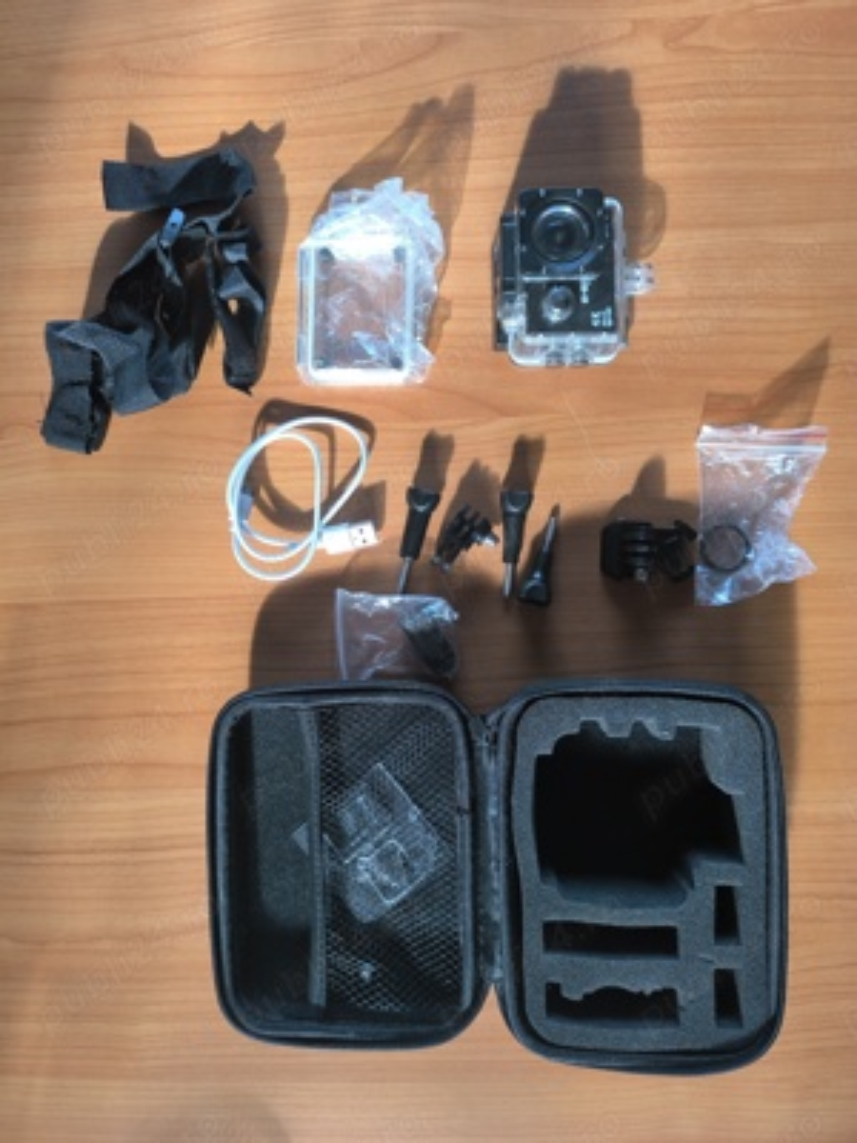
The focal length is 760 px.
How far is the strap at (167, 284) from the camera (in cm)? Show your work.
Edges: (104, 162), (102, 445)
True size ~ 13.1 cm
Apparent size = sqrt((104 - 102)**2 + (445 - 162)**2) = 283 px
Distance from the camera = focal length * true size / apparent size = 760 * 13.1 / 283 = 35.2 cm
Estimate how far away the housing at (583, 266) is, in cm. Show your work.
Edges: (572, 188), (572, 366)
True size ~ 8.0 cm
Apparent size = 366 - 188 = 178 px
Distance from the camera = focal length * true size / apparent size = 760 * 8.0 / 178 = 34.2 cm
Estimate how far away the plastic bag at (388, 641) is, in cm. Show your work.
Edges: (335, 634), (455, 634)
True size ~ 5.5 cm
Apparent size = 455 - 335 = 120 px
Distance from the camera = focal length * true size / apparent size = 760 * 5.5 / 120 = 34.8 cm
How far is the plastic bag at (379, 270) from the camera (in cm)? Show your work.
Edges: (384, 179), (383, 386)
True size ~ 9.5 cm
Apparent size = sqrt((384 - 383)**2 + (386 - 179)**2) = 207 px
Distance from the camera = focal length * true size / apparent size = 760 * 9.5 / 207 = 34.9 cm
